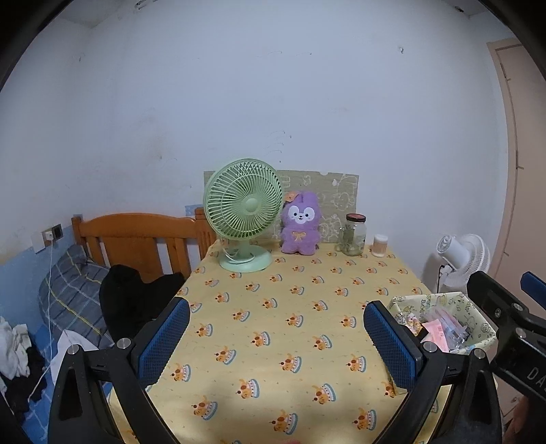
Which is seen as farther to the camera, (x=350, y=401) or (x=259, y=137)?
(x=259, y=137)

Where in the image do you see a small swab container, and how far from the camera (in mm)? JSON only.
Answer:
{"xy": [379, 245], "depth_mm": 689}

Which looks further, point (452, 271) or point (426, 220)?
point (426, 220)

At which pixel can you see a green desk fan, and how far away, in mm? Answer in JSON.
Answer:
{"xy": [244, 215], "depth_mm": 509}

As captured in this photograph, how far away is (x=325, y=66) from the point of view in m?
0.58

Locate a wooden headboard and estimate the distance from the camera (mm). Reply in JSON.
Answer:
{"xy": [143, 236], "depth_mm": 816}

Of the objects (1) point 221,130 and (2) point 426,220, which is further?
(2) point 426,220

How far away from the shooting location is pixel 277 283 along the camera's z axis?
1.824ft

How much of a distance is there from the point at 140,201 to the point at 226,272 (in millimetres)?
560

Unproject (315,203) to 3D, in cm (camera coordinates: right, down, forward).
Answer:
(14.0, -12.3, 72.5)

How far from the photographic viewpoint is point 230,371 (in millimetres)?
294

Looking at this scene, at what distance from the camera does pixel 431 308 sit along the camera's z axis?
31.6 centimetres

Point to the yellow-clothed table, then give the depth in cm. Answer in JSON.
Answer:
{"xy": [273, 307], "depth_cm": 46.1}

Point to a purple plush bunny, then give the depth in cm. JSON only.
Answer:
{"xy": [300, 224], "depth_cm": 69.8}

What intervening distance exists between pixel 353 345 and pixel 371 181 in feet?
2.02

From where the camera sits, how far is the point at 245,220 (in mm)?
519

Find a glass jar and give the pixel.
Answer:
(355, 236)

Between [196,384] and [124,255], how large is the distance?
2.895ft

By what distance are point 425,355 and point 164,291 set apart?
96.3cm

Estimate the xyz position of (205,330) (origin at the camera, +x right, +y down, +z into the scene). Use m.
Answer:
(-0.142, 0.185, 0.381)

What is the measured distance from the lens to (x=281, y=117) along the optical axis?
0.67 m

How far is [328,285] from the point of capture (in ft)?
1.78

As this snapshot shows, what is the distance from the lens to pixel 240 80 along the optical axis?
612 mm
